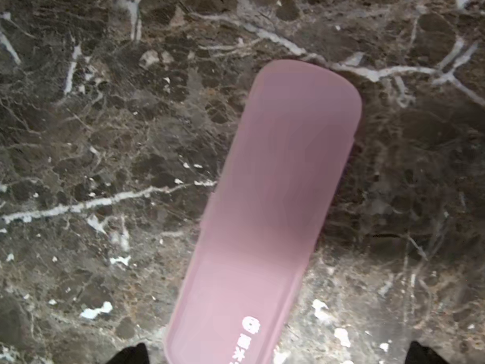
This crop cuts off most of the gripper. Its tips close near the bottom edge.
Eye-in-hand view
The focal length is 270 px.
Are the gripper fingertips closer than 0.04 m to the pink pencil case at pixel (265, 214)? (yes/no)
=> no
